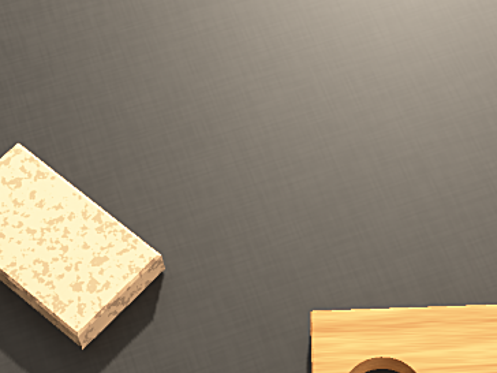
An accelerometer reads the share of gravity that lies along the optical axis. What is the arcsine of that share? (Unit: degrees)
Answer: 59
